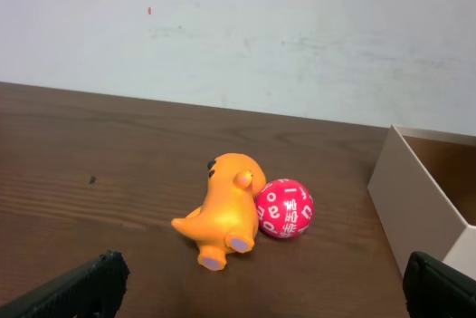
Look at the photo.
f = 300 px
In gripper-forward terms, how far away is the red numbered ball near <285, 203> from the tips?
Options: 174 mm | 80 mm
Answer: 174 mm
How far must the arm move sideways so the gripper is aligned with the orange dinosaur near <220, 225>?
Options: right: 34 mm | left: 34 mm
Answer: left: 34 mm
Find the left/right offset of the red numbered ball near <285, 203> relative to the tips of the gripper.
Options: left: 25 mm | right: 25 mm
Answer: right: 25 mm
By how much should the gripper move forward to bring its tips level with the orange dinosaur near <220, 225>?
Options: 134 mm | 211 mm
Answer: 134 mm
